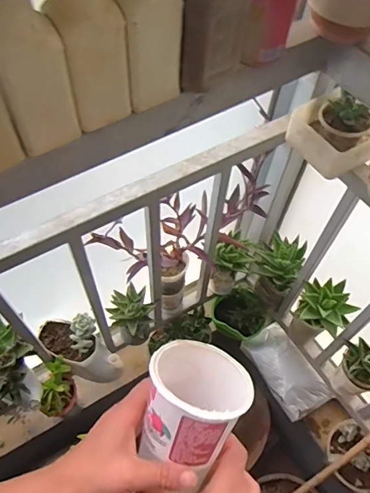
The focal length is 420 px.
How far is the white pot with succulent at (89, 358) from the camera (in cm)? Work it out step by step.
Opposite edges: (53, 319), (117, 379)
Physical span: about 18.5 cm
Span in pixels = sqrt((117 - 53)^2 + (379 - 319)^2) = 88 px
Distance = focal length * physical span / span in pixels = 420 * 18.5 / 88 = 88.3 cm
